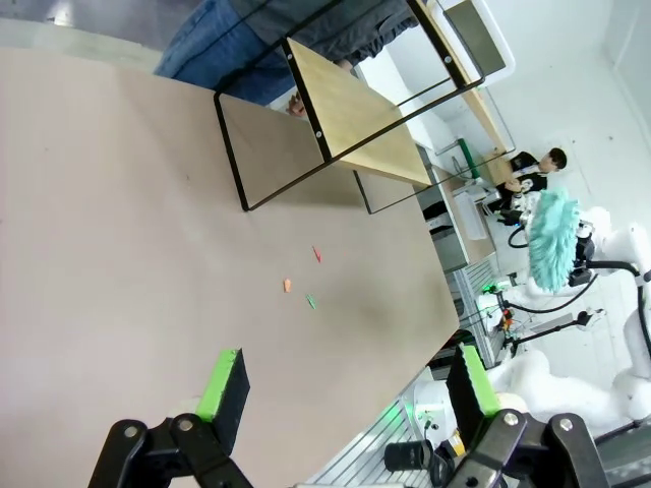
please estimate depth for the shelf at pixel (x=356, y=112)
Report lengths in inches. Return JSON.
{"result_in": 21.5}
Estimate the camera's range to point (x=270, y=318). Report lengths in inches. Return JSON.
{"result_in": 19.7}
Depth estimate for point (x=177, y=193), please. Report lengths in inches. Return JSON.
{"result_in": 17.3}
